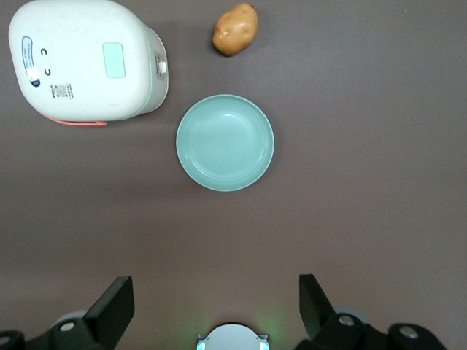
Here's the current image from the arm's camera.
<question>Relative position in the image: is the pale green plate at 224,134 right or left of the pale green button?</question>
<answer>Right</answer>
<question>Is it more than 0.2 m in a straight line from the gripper's fingertips to the potato? True or false?</question>
<answer>True</answer>
<question>Assess: does a 0.6 m forward motion of the gripper leave the fingertips short of the pale green plate at 224,134? True or false?</question>
<answer>False</answer>
<question>Does moving the pale green button to where the pale green plate at 224,134 is mean moving it farther from the camera or closer to the camera?</question>
<answer>Farther</answer>
<question>Answer down or up: on screen, which way is the potato from the pale green plate at 224,134?</question>
<answer>Up</answer>
<question>Given the pale green button, is the pale green plate at 224,134 down or up from it in the picture?</question>
<answer>Down</answer>
